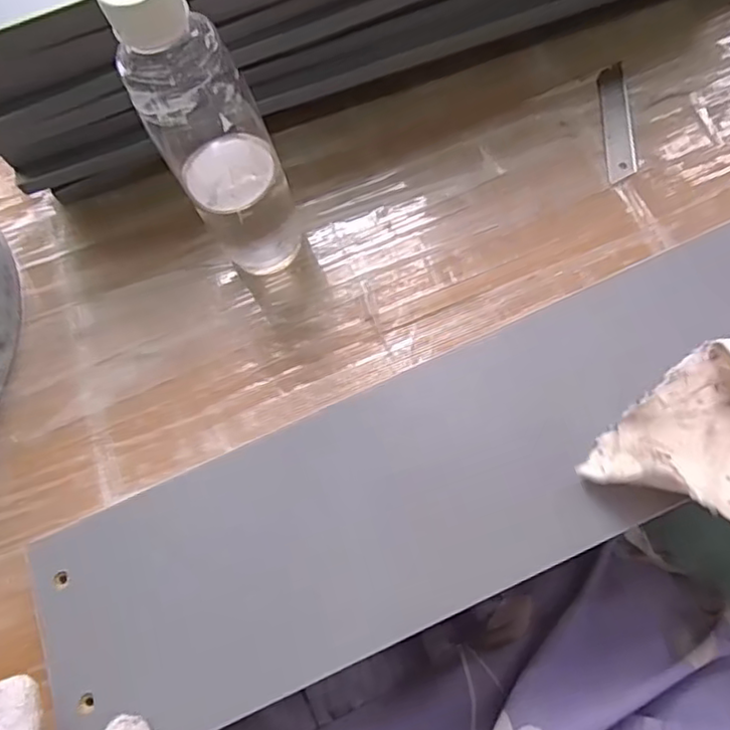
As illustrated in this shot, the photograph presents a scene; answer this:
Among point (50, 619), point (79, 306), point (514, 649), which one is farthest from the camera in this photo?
point (79, 306)

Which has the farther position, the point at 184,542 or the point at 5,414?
the point at 5,414

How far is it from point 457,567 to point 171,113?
0.969ft

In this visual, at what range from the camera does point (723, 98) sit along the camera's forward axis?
423 millimetres

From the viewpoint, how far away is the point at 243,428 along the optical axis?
0.386 m

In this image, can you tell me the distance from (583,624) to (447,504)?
0.107 meters

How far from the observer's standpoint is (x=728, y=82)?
0.428 m

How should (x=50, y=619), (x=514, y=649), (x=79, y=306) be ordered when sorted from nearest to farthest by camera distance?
(x=50, y=619) < (x=514, y=649) < (x=79, y=306)

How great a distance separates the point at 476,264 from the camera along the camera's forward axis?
40.3 cm

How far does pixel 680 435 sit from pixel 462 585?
15.4 centimetres

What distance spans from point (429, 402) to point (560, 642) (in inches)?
6.34

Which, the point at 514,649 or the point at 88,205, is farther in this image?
the point at 88,205

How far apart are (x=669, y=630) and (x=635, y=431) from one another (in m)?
0.141

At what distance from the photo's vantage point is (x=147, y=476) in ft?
1.249

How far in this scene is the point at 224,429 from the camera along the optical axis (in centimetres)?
38.7

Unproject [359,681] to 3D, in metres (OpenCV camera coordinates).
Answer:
(-0.003, 0.192, 0.391)

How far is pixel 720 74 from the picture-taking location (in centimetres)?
43.2

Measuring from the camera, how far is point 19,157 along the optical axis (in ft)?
1.415

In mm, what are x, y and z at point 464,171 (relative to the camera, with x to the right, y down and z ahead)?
(68, -132, 429)

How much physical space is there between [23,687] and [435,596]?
21.6 cm

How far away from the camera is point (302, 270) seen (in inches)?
16.48

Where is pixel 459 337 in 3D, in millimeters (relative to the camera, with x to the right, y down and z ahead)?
(58, -17, 387)
